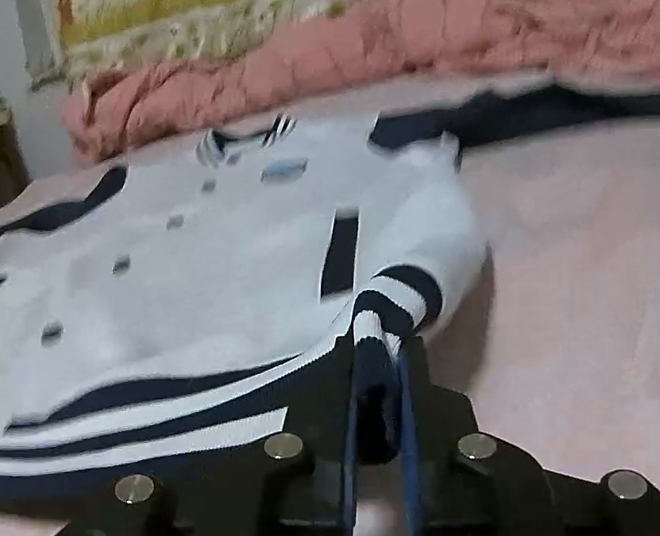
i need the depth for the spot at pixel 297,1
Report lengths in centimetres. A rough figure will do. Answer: 122
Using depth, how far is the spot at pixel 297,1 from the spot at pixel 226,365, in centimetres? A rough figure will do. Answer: 126
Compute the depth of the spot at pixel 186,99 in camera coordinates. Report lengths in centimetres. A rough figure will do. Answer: 114
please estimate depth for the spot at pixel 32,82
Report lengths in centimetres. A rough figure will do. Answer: 151
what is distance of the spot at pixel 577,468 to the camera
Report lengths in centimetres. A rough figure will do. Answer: 13
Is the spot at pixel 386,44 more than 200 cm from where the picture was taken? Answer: No.
